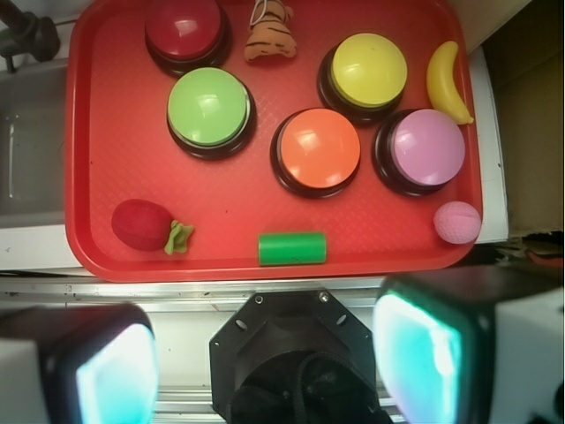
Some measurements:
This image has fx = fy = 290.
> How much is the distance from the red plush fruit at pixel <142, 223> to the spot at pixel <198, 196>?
60 mm
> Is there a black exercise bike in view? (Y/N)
N
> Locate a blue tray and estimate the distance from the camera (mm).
not in view
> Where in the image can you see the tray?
<107, 177>
